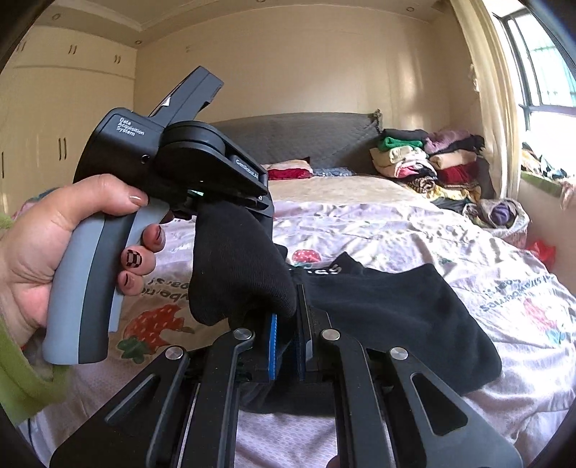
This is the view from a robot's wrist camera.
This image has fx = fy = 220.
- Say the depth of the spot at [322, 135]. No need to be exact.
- 1.88 m.
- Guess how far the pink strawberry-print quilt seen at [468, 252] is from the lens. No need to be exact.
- 0.36 m.
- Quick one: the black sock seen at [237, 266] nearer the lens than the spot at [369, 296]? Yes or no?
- Yes.
